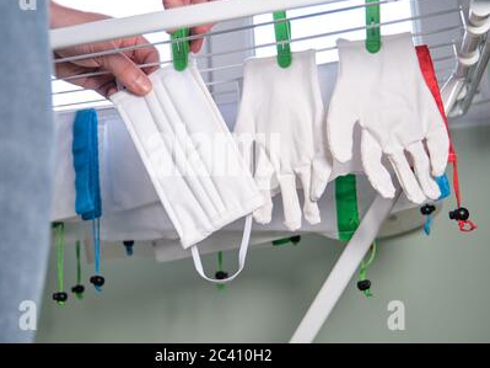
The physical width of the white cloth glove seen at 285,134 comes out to 0.3 feet.
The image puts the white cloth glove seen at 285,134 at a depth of 4.0 feet.
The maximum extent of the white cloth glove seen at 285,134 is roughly 0.7 feet.
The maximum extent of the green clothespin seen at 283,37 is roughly 0.2 feet.
